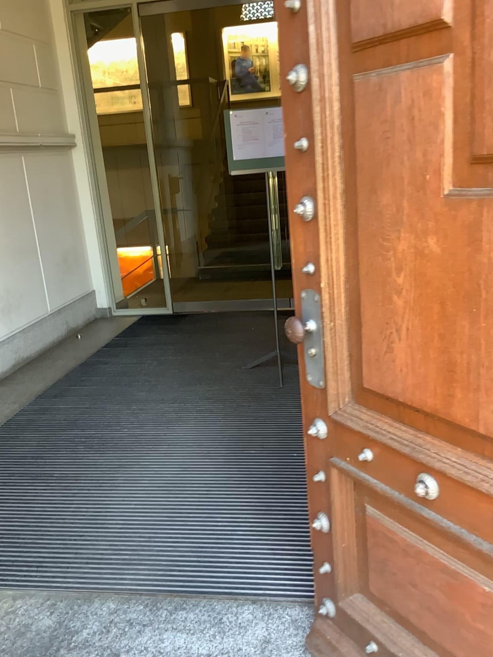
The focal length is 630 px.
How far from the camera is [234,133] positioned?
4126 millimetres

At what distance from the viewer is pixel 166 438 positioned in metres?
3.55

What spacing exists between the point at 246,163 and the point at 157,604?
287cm

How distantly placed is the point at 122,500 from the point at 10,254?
275 centimetres

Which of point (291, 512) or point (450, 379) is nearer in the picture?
point (450, 379)

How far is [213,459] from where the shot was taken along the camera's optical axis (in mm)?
3274

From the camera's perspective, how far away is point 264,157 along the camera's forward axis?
164 inches

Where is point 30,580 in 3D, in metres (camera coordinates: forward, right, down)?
(2.40, -0.83, 0.96)

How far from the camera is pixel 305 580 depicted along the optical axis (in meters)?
2.27

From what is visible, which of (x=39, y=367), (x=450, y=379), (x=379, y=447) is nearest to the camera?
(x=450, y=379)

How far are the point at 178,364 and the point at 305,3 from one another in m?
3.51

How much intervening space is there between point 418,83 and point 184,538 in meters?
2.02

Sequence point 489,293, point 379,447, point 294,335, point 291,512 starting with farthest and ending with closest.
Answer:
point 291,512, point 294,335, point 379,447, point 489,293

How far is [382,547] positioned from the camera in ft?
5.33

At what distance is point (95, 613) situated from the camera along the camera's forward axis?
2201mm

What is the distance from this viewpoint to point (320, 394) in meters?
1.69

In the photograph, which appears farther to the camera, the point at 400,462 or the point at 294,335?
the point at 294,335

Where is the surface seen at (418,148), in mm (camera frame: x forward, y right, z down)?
(1229, 337, -352)

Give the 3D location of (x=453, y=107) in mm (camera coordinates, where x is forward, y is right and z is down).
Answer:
(1143, 378, -403)

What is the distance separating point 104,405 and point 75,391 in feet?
1.34

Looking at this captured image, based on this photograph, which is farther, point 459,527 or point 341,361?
point 341,361

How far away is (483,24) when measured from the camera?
3.46 feet

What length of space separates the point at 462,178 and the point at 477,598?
891 mm
